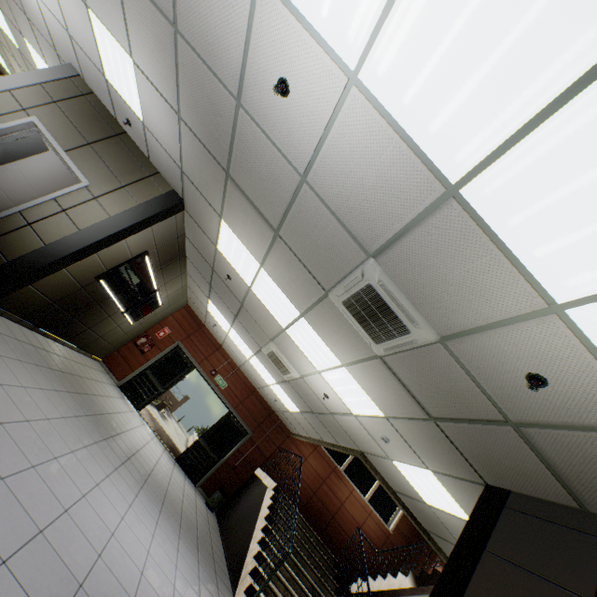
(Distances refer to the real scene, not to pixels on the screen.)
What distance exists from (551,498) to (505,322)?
213 cm

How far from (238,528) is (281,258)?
7.30 meters

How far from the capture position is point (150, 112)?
441 cm

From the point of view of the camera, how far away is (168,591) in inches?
130

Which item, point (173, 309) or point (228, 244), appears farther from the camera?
point (173, 309)

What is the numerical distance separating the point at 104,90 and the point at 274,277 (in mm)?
4553

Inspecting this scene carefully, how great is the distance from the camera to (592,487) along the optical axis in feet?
8.15

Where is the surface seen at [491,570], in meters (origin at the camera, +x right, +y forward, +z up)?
(1.83, 2.83, -2.58)

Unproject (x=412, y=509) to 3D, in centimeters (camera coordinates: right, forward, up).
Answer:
(231, 603, -427)

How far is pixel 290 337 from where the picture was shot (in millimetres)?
5520

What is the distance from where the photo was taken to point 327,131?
2.39m

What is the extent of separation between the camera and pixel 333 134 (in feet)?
7.73

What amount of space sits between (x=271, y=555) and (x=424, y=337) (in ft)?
18.2

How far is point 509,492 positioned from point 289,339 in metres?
3.66

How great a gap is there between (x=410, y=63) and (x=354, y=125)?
53cm

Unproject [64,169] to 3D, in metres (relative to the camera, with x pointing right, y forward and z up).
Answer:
(-5.51, 7.04, 3.05)

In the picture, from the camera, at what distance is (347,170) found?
2451 mm

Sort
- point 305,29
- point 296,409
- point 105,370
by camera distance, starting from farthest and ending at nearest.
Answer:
point 105,370 > point 296,409 > point 305,29

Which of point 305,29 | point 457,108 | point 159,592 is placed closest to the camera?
point 457,108

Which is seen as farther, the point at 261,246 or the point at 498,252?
the point at 261,246

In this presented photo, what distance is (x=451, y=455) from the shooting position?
150 inches

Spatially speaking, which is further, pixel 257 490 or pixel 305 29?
pixel 257 490

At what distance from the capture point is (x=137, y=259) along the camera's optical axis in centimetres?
598
